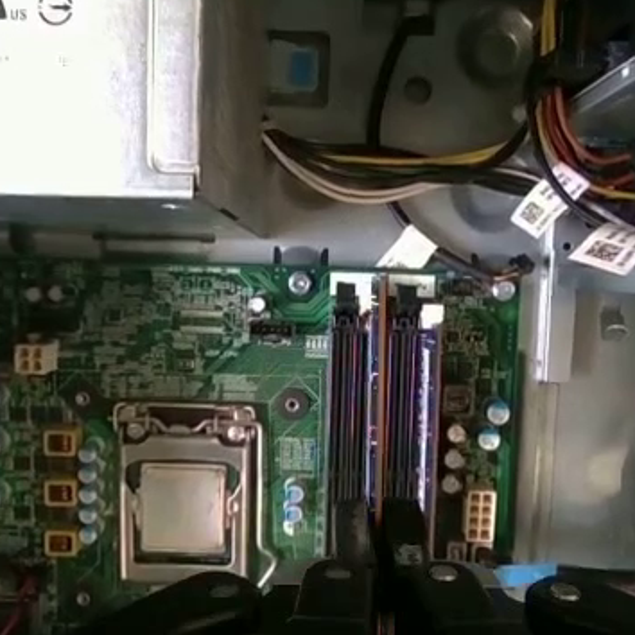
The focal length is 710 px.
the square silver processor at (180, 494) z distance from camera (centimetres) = 25
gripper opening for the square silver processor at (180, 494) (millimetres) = 30
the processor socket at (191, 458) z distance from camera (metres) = 0.25
